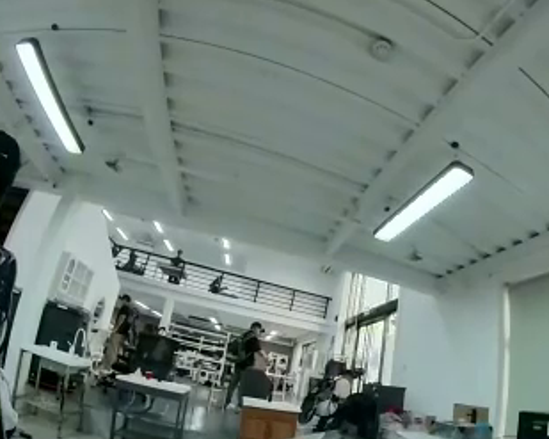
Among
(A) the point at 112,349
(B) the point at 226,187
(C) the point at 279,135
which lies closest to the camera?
(C) the point at 279,135

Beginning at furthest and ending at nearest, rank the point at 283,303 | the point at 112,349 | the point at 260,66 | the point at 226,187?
the point at 283,303 → the point at 112,349 → the point at 226,187 → the point at 260,66

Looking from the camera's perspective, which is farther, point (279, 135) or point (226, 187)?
point (226, 187)

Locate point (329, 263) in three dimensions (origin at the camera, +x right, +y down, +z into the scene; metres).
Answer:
(0.732, 0.590, 3.584)

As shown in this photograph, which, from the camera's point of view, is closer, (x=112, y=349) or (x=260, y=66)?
(x=260, y=66)

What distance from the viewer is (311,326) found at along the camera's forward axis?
5.768 metres

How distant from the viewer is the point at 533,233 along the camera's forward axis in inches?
82.48

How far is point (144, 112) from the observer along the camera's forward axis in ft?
7.390

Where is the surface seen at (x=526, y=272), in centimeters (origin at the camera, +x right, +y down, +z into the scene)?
(285.0, 44.6, 217.0)

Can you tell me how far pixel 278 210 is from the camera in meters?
3.350

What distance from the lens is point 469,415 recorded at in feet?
6.435

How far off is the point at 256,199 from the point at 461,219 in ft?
7.525

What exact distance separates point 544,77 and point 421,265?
2.962 m

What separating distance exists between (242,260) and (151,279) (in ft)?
7.460

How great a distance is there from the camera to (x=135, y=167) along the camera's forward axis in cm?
326.5

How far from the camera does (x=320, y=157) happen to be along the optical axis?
7.934ft

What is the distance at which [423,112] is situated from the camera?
1.704m

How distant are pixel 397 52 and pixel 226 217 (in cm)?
275.1

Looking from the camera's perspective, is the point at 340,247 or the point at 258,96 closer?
the point at 258,96

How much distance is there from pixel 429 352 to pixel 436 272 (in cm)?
130.2

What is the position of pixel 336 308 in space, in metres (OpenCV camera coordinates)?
(1.406, 2.062, 5.947)

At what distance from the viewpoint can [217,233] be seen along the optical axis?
3.610 metres

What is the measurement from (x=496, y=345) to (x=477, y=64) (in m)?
2.960
